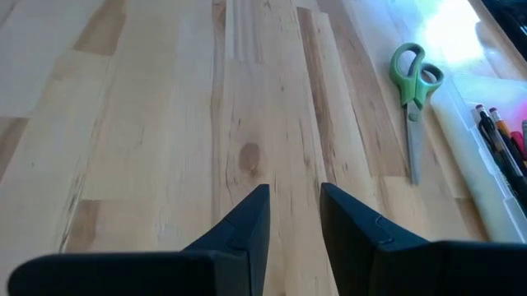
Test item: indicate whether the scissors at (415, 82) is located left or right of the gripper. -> Going by the photo, right.
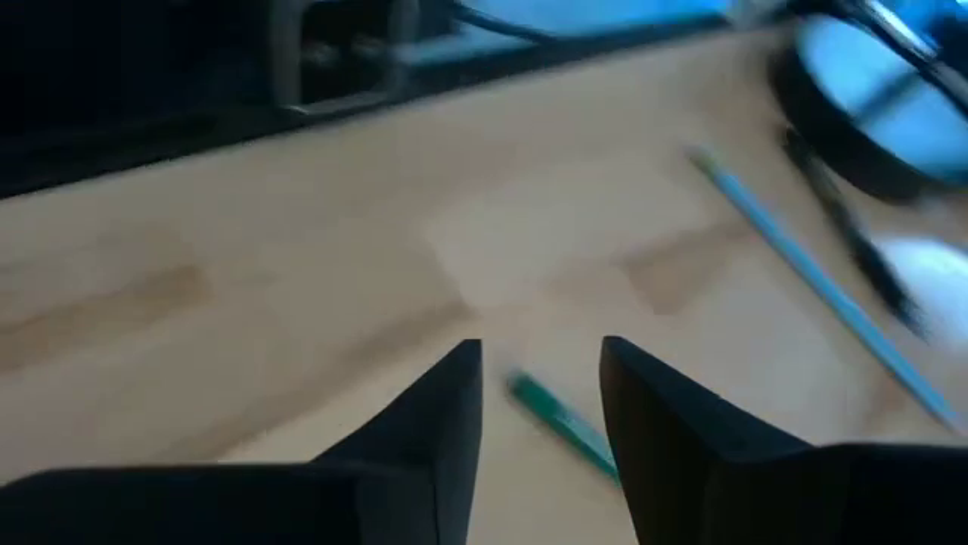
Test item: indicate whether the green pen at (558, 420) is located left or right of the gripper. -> Going by the photo, right.
